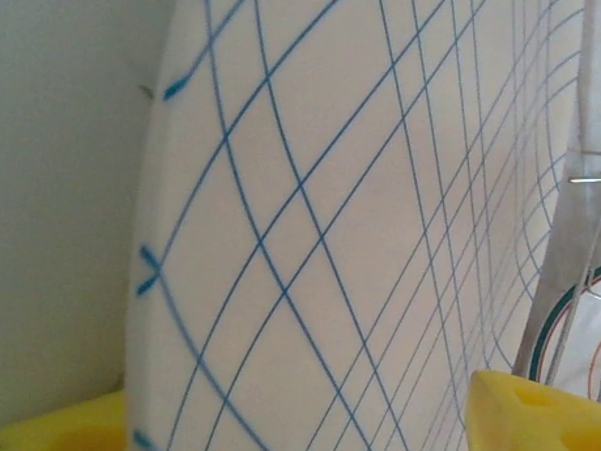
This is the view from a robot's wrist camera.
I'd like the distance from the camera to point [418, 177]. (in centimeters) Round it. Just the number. 15
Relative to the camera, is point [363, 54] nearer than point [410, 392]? Yes.
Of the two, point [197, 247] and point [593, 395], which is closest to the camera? point [197, 247]
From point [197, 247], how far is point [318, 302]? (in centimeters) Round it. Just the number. 4
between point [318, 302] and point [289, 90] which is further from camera point [318, 302]
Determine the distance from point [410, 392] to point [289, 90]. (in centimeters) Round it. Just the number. 12
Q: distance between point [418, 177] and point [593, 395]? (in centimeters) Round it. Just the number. 20
